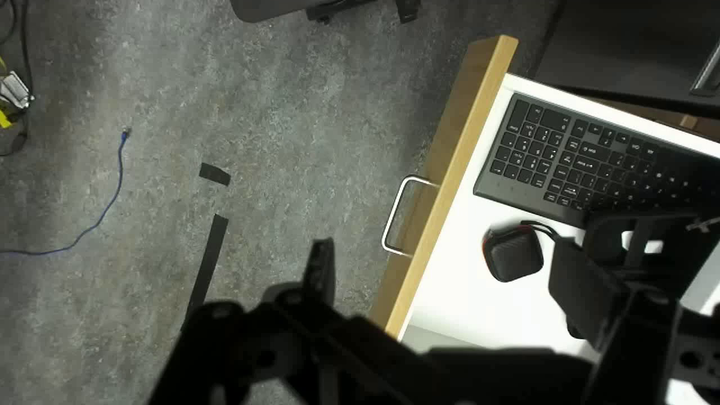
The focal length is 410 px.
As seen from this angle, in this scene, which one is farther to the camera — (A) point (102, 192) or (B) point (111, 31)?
(A) point (102, 192)

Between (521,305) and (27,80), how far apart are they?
1519mm

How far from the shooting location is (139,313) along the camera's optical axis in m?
1.52

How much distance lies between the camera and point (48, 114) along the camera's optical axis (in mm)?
1300

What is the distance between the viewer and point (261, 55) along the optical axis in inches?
47.64

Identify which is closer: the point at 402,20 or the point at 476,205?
the point at 476,205

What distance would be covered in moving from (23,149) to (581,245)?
1616 millimetres

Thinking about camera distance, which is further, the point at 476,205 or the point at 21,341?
the point at 21,341

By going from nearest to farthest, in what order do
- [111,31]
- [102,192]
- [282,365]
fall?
[282,365], [111,31], [102,192]

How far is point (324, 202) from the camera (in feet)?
4.42

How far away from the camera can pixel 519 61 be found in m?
1.18

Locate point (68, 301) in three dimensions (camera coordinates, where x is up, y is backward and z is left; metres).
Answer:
(-0.355, -1.512, 1.074)

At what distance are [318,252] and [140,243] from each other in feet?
4.90

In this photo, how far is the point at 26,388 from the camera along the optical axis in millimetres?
1634

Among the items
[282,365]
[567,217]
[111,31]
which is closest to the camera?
[282,365]

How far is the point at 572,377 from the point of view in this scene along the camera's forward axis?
0.09 m

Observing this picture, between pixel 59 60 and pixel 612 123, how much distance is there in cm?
146.6

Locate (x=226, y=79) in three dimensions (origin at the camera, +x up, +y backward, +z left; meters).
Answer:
(0.376, -1.237, 0.406)

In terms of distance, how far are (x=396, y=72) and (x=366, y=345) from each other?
3.920ft

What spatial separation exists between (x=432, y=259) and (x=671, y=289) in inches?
12.00

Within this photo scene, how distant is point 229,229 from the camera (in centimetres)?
139.5

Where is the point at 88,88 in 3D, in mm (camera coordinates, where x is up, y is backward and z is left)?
(357, -1268, 842)

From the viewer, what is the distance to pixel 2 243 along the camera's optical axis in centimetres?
144.8
